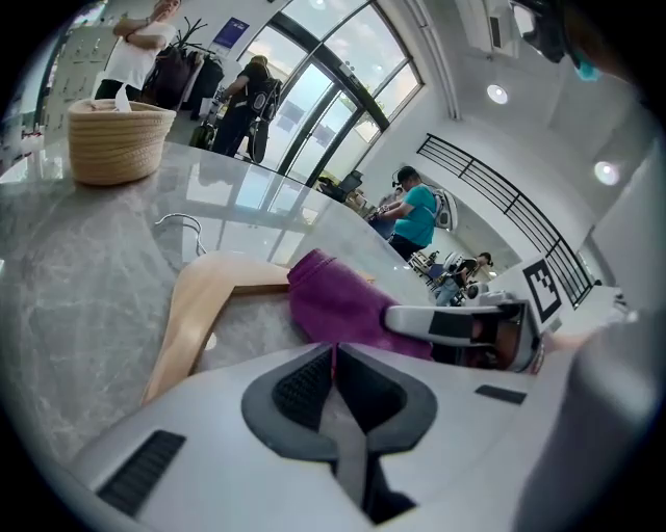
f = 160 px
Of the point at 418,170 and the point at 277,138, the one sitting further away is the point at 418,170.
A string stretched from the point at 277,138 to the point at 418,170 would measure 379 centimeters.
Between the point at 331,122 and the point at 377,308, the one that lies farther from the camera is the point at 331,122.
From where the picture was taken, the point at 347,150 is about 330 centimeters away.
Between the point at 204,335 and the point at 254,206, the nearer to the camera turns out to be the point at 204,335.
